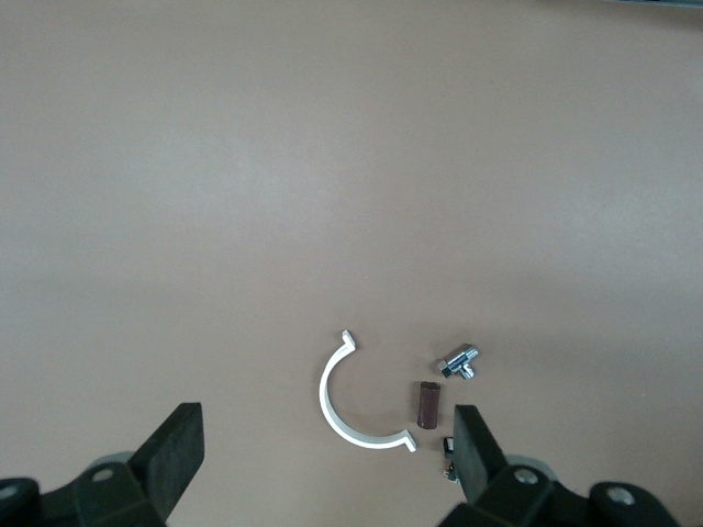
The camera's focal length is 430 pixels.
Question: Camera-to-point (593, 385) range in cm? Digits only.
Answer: 60.3

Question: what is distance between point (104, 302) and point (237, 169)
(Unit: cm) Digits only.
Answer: 29.7

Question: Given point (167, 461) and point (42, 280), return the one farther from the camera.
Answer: point (42, 280)

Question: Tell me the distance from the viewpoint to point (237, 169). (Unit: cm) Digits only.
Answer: 61.8

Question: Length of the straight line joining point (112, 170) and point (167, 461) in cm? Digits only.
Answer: 63.4

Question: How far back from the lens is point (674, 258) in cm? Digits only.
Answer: 57.6

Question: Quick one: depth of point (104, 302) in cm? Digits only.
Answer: 65.8

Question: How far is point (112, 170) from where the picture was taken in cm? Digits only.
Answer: 63.5

